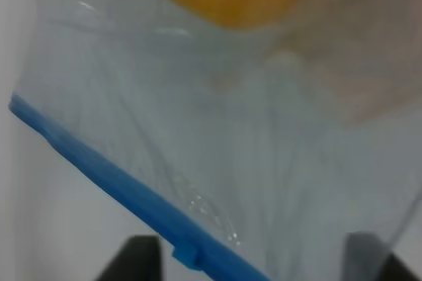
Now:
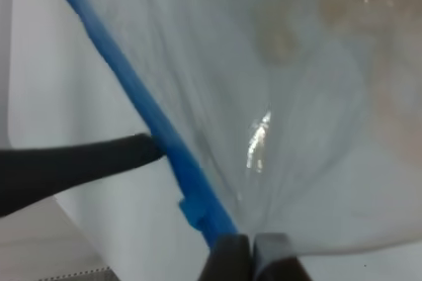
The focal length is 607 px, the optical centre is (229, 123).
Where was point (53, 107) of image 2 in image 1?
[18, 222]
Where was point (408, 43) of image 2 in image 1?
[335, 141]
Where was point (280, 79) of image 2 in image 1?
[228, 180]
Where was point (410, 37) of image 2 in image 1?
[336, 136]
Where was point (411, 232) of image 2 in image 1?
out of view
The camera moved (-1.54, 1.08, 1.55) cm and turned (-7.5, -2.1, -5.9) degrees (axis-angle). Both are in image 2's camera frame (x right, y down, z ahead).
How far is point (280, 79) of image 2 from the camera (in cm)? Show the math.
Same point in image 1: (228, 180)
Lens distortion: small
Corrected for the turn = (228, 180) rotated by (7.5, 2.1, 5.9) degrees = (248, 101)
Parallax in x = 248 - 280 = -32 px
Pixels from centre = 248 - 229 = 19 px
Depth = (focal length × move right - pixels from centre × move ahead) / parallax = (607 × (-1.54) - 19 × 1.55) / (-32) = (-934.78 - 29.45) / (-32) = -964.23 / (-32) = 30.1 cm
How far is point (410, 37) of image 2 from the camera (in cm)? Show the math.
Same point in image 1: (336, 136)
Lens distortion: small
Corrected for the turn = (336, 136) rotated by (7.5, 2.1, 5.9) degrees = (362, 68)
Parallax in x = 362 - 410 = -48 px
Pixels from centre = 362 - 229 = 133 px
Depth = (focal length × move right - pixels from centre × move ahead) / parallax = (607 × (-1.54) - 133 × 1.55) / (-48) = (-934.78 - 206.15) / (-48) = -1140.93 / (-48) = 23.8 cm
